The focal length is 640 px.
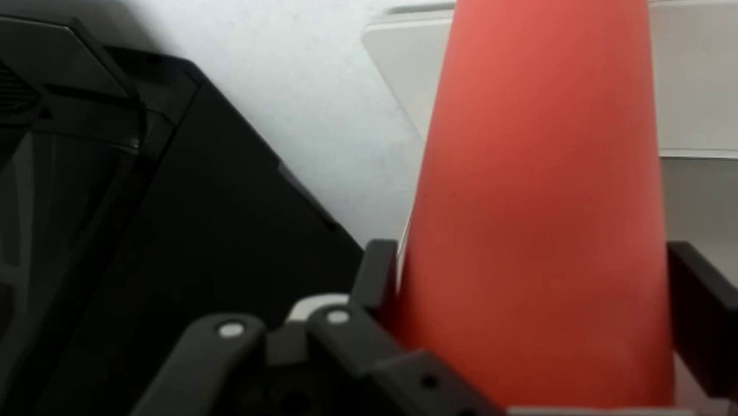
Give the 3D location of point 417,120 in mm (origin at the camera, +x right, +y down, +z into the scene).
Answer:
(26, -46, 335)

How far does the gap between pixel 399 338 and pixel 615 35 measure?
10.1 cm

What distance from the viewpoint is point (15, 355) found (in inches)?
12.36

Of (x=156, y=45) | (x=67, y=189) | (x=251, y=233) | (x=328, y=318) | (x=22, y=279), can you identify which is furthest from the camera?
(x=251, y=233)

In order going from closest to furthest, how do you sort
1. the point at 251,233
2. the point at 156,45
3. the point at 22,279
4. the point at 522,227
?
the point at 522,227 → the point at 22,279 → the point at 156,45 → the point at 251,233

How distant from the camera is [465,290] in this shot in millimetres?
139

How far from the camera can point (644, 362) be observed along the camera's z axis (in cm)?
12.9

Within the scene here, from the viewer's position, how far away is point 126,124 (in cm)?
37.2

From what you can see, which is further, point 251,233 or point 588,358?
point 251,233

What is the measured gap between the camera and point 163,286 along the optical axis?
38.0 cm

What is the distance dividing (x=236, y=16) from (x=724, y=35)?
231mm

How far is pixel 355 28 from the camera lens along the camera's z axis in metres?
0.316

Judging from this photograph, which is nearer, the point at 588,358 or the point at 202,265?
the point at 588,358

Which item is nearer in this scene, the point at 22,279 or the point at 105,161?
the point at 22,279

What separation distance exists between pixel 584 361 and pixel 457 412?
0.165 feet

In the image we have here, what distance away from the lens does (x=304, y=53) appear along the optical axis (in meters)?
0.346

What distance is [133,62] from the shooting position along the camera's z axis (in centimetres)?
39.1

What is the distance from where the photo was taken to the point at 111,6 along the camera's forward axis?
1.188 feet

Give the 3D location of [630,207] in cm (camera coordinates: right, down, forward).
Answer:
(6.1, 0.0, 14.4)

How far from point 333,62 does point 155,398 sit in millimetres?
272

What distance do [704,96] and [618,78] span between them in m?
0.124

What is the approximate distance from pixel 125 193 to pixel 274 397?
0.884 feet

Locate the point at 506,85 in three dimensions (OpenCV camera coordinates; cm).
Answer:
(3.6, -3.2, 16.2)
